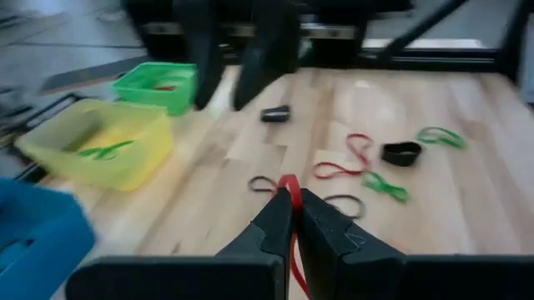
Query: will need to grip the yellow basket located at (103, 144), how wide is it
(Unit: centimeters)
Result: Around 20.4 cm, I'd say.
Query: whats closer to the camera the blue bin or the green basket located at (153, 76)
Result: The blue bin is closest.
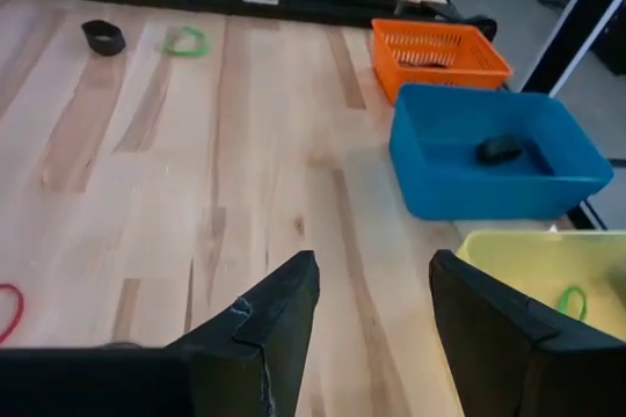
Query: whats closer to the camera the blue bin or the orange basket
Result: The blue bin is closest.
